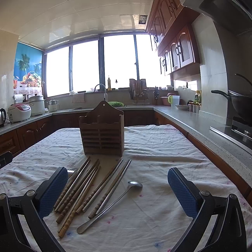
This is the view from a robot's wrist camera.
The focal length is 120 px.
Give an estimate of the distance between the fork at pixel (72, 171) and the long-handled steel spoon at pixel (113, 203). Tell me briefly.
About 6.7 in, straight-line.
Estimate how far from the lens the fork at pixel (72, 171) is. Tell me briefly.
11.9 in, roughly.
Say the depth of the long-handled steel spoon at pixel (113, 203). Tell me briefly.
Somewhere near 7.7 in.
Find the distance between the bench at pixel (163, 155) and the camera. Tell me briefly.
The camera is 15.1 in from the bench at pixel (163, 155).
